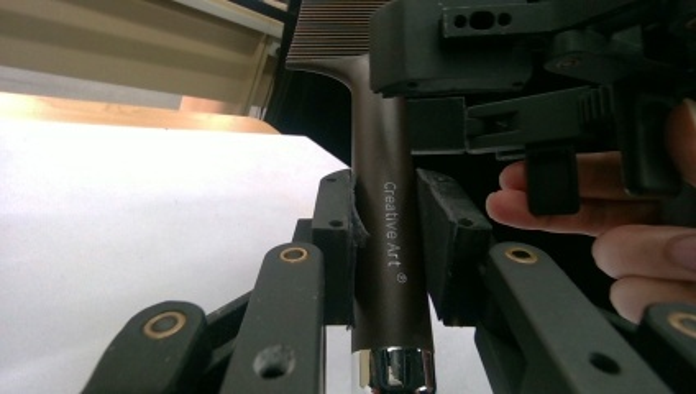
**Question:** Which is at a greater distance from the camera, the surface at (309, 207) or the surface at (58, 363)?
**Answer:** The surface at (309, 207).

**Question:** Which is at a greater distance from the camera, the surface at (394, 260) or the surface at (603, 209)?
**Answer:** The surface at (603, 209).

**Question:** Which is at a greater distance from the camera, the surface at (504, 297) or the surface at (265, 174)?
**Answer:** The surface at (265, 174).

